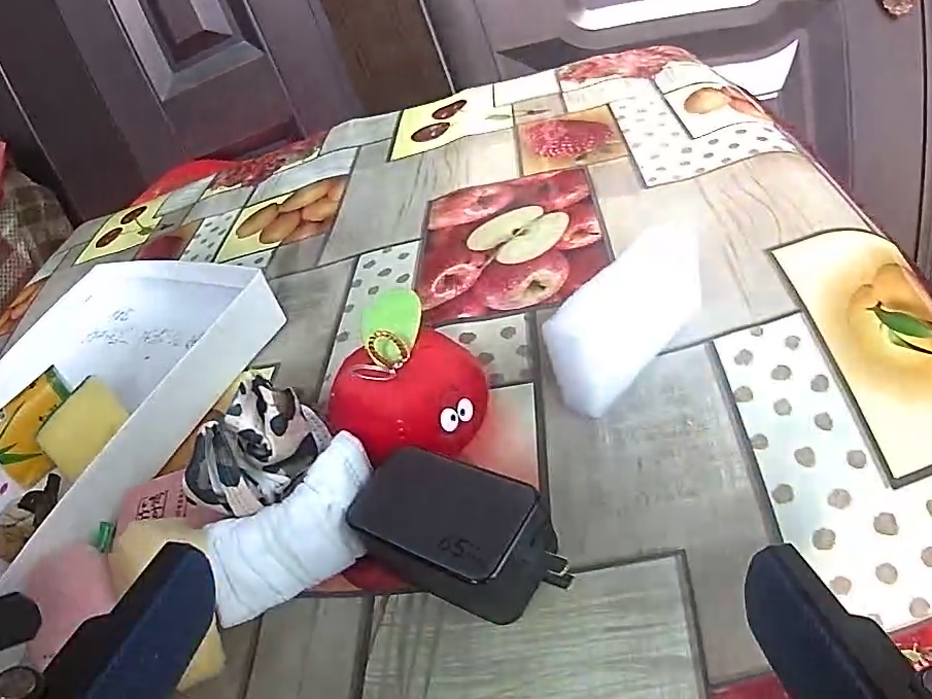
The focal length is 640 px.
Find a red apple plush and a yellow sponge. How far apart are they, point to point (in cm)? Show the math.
Red apple plush: at (426, 396), depth ≈ 25.6 cm
Yellow sponge: at (83, 425), depth ≈ 32.9 cm
Difference across the image ≈ 21.8 cm
Depth difference = 32.9 − 25.6 = 7.3 cm
Distance = √(difference across the image² + depth difference²) = √(21.8² + 7.3²) = 23.0 cm
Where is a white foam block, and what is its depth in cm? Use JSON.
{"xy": [632, 309], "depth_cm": 26.7}
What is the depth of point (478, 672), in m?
0.205
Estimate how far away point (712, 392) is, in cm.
26.6
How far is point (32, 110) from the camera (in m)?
0.747
